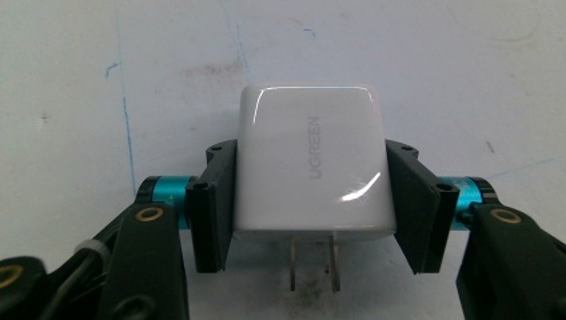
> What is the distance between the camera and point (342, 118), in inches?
approximately 3.3 inches
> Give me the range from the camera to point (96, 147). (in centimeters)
approximately 11.5 centimeters
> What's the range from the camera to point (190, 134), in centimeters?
approximately 11.9 centimeters
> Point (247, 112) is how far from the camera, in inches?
approximately 3.4 inches
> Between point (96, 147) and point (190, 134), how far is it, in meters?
approximately 0.037 meters
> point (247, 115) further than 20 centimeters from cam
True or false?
false
